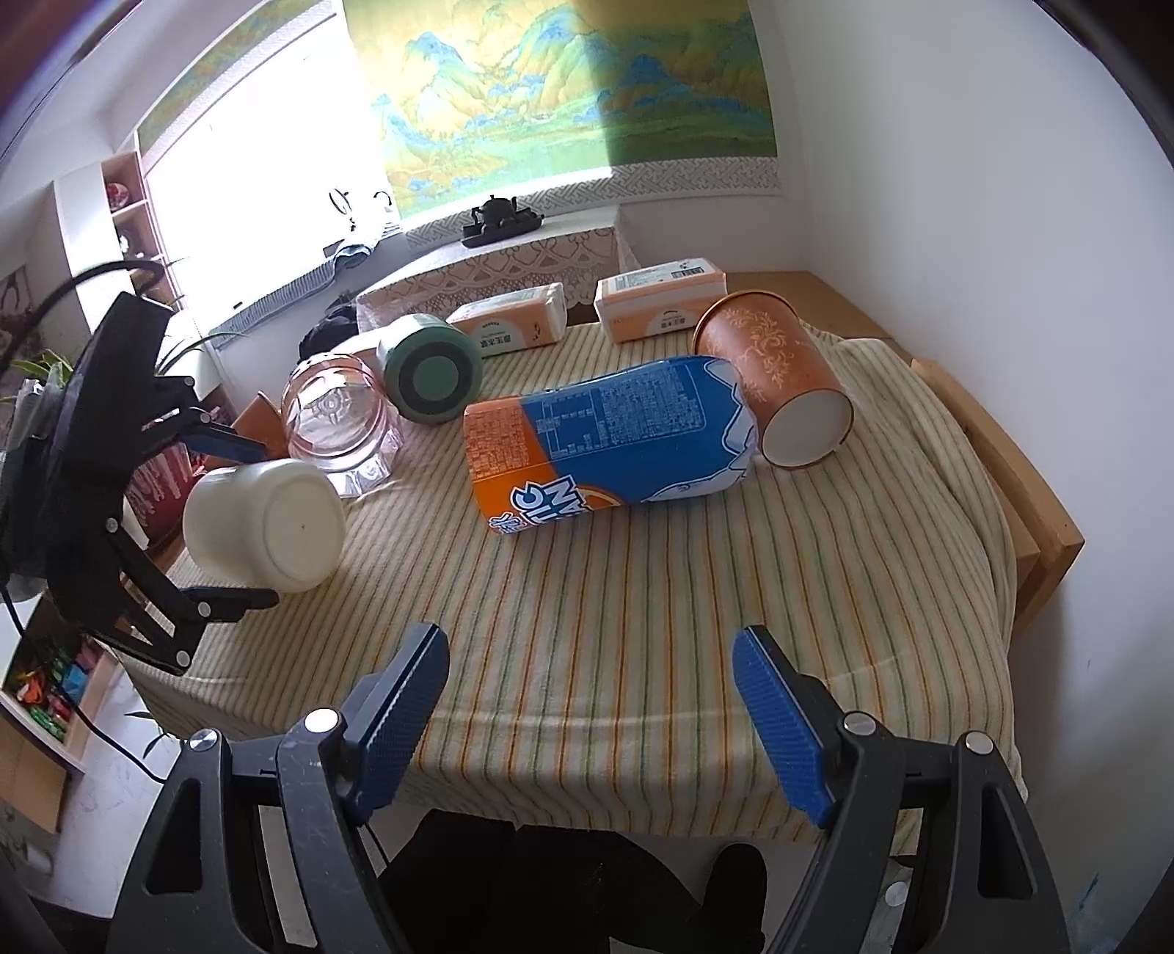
Estimate the offset from the camera to the green canister in centimetres, expressed along x right, y forward, z up. -> (-11.7, 30.9, 9.5)
Where would the patterned orange paper cup be in the camera's coordinate system (x right, y forward, z up)? Give x, y, z in centimetres. -> (8.8, 19.1, 5.6)
